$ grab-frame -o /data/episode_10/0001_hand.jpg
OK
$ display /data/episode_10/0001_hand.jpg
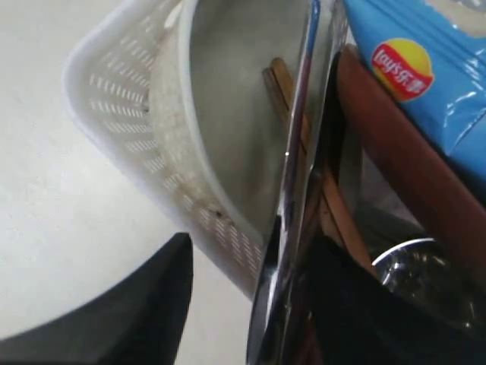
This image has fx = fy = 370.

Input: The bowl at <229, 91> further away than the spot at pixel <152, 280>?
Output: yes
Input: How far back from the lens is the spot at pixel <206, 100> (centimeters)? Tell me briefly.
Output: 21.5 centimetres, roughly.
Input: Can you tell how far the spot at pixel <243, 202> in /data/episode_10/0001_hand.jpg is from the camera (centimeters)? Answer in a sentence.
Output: That's 22.3 centimetres.
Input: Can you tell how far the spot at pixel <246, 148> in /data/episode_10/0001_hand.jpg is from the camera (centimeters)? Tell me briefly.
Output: About 22.0 centimetres from the camera.
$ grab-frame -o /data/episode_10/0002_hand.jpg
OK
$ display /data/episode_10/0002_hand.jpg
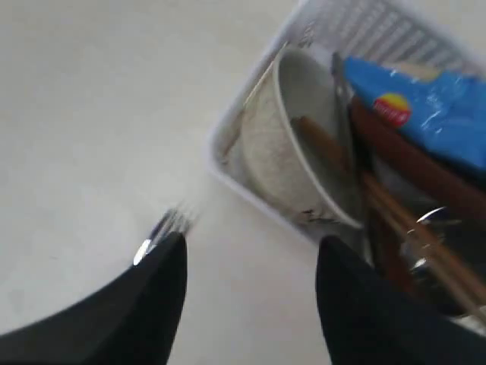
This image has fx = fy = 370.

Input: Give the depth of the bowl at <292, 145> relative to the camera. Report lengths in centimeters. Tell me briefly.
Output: About 20.4 centimetres from the camera.
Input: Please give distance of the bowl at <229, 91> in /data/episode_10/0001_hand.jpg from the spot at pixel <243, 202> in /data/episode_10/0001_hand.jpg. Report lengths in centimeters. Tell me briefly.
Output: Approximately 6.6 centimetres.
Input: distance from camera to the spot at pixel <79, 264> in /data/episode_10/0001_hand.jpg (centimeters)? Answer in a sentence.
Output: Its depth is about 21.5 centimetres.
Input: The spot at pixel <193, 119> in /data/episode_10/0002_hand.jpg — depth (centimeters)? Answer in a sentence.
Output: It's about 30.3 centimetres away.
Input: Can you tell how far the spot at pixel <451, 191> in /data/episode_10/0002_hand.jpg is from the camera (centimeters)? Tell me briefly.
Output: Roughly 18.7 centimetres.
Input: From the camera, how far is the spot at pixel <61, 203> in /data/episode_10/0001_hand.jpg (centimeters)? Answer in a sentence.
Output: I'd say 21.1 centimetres.
